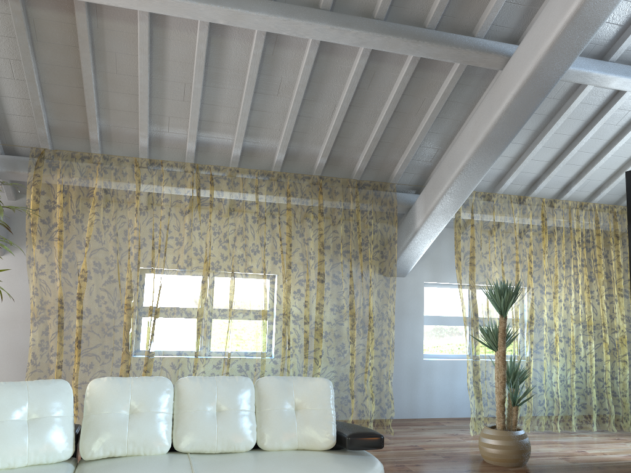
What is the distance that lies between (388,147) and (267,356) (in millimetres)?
6271

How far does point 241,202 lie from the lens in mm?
11258

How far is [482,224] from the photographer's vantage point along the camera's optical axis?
11.7 m

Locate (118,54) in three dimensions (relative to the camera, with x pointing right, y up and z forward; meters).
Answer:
(-1.54, 1.43, 4.28)

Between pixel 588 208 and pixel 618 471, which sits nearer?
pixel 618 471

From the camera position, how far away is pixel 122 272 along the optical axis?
34.9 ft

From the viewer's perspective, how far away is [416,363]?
649cm

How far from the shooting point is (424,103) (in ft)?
16.4

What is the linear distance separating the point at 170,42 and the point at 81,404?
26.3 ft

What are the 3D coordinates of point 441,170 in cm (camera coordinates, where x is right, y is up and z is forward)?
(121, 63, 526)

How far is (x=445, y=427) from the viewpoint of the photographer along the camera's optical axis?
19.6 ft

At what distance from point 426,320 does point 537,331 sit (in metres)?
6.40

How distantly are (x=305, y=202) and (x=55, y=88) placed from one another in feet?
22.7

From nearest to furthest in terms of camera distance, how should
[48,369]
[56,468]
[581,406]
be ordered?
1. [56,468]
2. [48,369]
3. [581,406]

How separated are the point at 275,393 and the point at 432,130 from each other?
10.3ft

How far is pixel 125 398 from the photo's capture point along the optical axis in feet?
10.0

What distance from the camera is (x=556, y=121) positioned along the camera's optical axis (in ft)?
17.3

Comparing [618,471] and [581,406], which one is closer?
[618,471]

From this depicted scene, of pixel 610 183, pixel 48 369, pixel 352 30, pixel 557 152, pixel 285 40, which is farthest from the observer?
pixel 48 369

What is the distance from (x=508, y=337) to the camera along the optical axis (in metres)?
4.75

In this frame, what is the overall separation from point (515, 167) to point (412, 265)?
1.56m

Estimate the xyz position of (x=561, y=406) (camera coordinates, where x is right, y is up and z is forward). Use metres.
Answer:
(5.05, -3.49, 11.24)

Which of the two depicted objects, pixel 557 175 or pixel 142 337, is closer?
pixel 557 175
